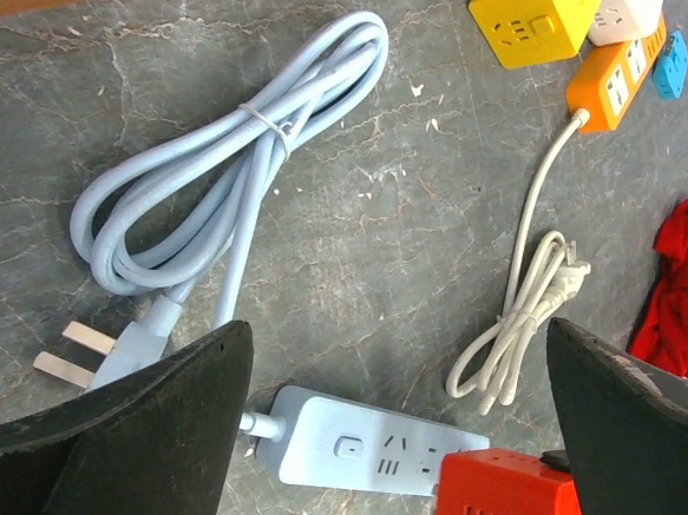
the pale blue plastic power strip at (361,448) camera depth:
10.8 inches
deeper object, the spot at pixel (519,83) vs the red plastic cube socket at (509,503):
The spot at pixel (519,83)
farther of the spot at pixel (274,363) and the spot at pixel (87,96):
The spot at pixel (274,363)
